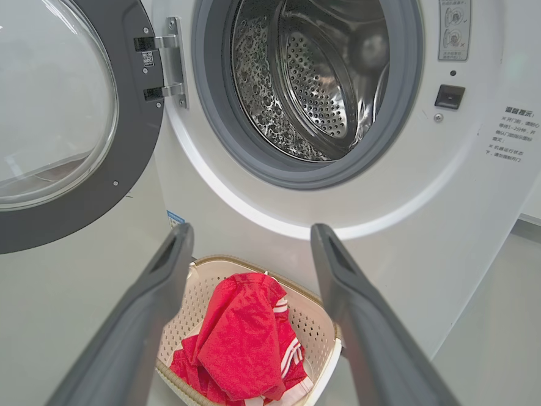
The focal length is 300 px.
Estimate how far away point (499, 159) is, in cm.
27.2
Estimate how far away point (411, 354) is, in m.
0.064
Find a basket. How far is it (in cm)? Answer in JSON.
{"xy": [318, 334], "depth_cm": 49.7}
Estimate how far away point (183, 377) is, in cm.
48.2
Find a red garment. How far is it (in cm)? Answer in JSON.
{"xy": [239, 362], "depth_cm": 45.8}
